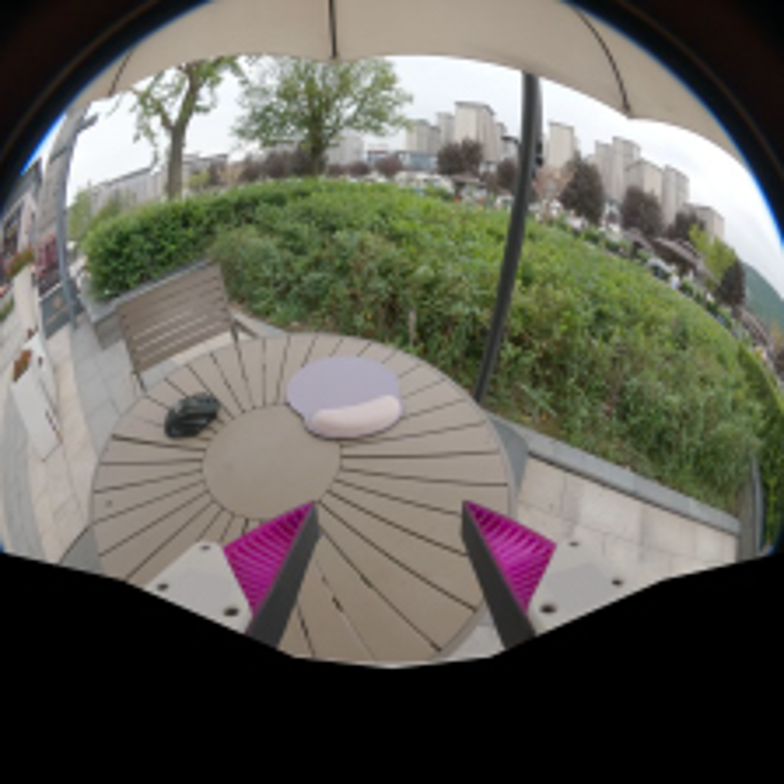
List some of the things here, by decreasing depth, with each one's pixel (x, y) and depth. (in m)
1. green tree: [201, 180], 3.465 m
2. purple mouse pad: [344, 383], 0.625 m

